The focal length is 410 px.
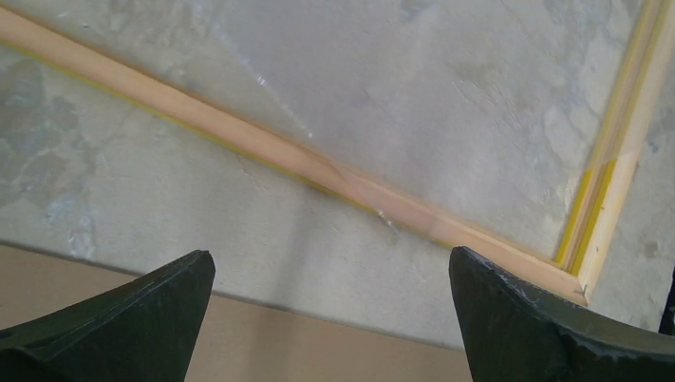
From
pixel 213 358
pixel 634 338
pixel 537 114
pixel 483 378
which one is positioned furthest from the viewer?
pixel 537 114

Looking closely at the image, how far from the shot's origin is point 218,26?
9.61 inches

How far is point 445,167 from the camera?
0.261m

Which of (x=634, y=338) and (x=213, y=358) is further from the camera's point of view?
(x=213, y=358)

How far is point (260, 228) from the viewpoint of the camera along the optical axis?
24.1cm

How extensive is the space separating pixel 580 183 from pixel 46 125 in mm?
333

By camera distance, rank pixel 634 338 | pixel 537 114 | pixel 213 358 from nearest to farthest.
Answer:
1. pixel 634 338
2. pixel 213 358
3. pixel 537 114

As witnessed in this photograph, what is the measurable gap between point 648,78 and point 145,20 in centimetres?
32.5

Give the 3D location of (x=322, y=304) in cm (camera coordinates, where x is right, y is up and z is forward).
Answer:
(-0.9, -6.7, 24.4)

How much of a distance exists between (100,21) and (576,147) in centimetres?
31.2

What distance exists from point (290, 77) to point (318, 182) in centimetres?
6.9

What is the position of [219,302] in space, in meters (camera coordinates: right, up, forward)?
(-0.066, -0.063, 0.232)

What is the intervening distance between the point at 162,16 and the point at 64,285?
0.522 ft

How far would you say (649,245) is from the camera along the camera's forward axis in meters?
0.281

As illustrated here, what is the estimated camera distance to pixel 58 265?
8.69 inches

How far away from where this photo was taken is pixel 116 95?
0.233 meters

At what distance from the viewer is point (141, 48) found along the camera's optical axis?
0.776ft

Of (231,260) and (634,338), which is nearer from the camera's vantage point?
(634,338)

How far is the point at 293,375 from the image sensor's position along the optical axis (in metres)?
0.236

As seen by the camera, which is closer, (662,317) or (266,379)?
(266,379)

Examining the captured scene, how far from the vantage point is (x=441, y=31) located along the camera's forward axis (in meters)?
0.266

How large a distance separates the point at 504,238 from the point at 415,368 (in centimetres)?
10.0

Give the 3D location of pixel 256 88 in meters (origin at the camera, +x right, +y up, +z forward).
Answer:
(-0.048, 0.061, 0.245)
